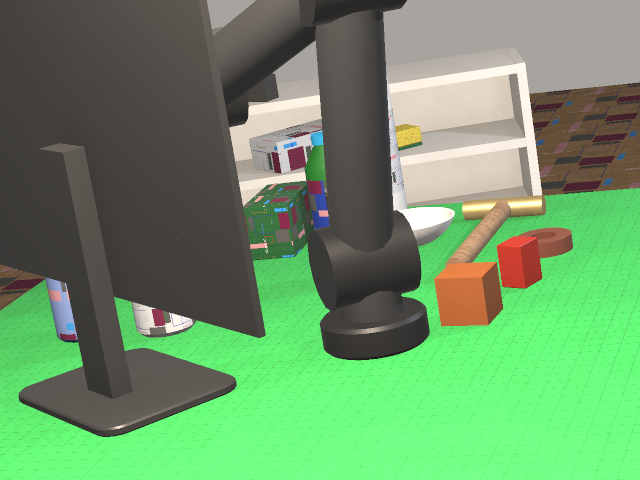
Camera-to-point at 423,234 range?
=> 2.18 m
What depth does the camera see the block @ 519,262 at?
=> 1.95 m
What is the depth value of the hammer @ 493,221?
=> 2.19 m
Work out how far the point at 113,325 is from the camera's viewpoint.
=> 1.77 m
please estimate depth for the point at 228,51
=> 1.75 m
